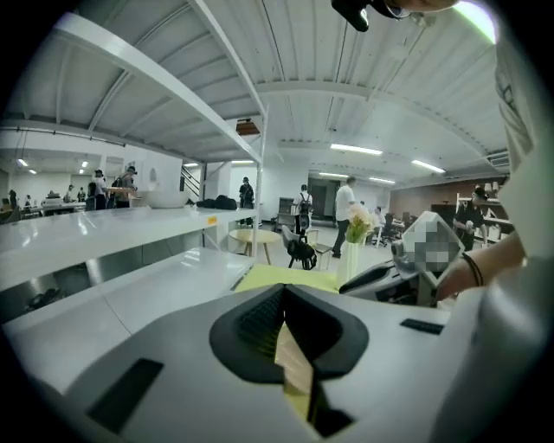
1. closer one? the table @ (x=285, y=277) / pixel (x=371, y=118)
table @ (x=285, y=277)
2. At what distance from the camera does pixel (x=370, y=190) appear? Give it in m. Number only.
4.634
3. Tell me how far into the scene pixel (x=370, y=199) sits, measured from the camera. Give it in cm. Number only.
468.1
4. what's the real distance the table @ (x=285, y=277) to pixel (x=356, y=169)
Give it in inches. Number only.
215.5
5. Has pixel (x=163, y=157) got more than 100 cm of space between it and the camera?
Yes.
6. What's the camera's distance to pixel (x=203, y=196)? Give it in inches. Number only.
47.3
